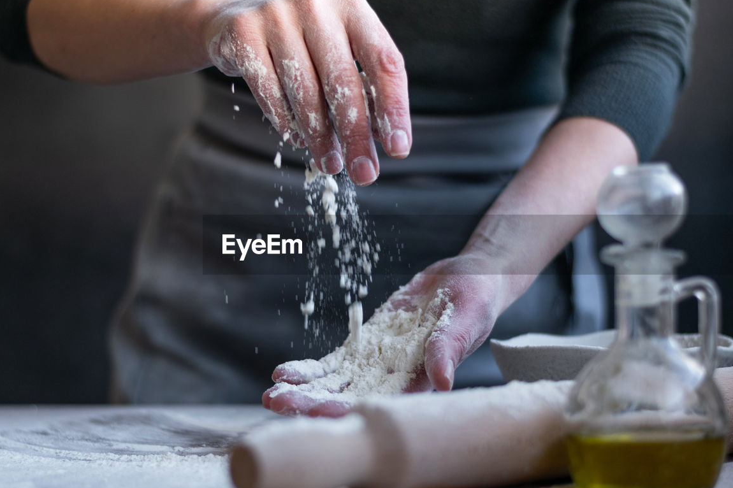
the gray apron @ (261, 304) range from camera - 30.7 in.
